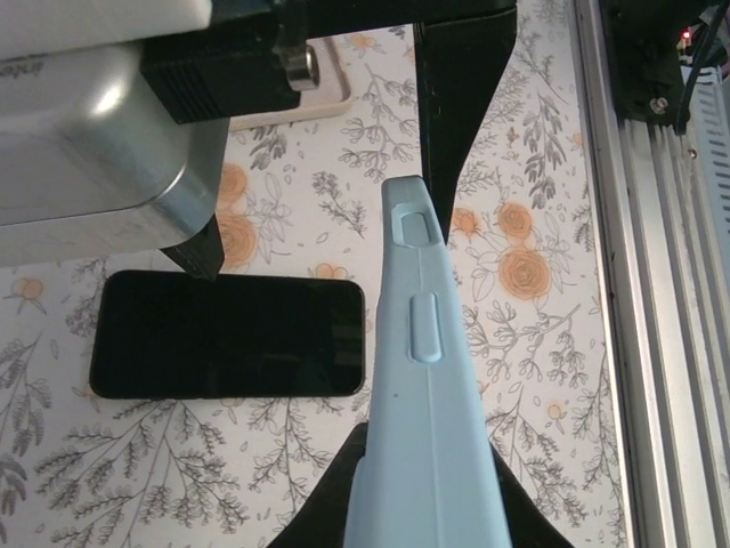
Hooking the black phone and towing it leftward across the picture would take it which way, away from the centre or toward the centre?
away from the centre
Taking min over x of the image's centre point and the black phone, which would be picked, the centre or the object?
the object
